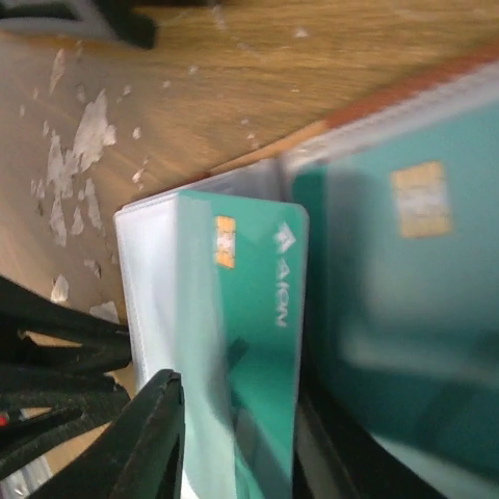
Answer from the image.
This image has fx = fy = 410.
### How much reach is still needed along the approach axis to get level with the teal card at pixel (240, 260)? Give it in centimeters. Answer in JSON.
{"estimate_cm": 0.8}

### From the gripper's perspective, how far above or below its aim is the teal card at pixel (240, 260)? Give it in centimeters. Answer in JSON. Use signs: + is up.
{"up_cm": 3.0}

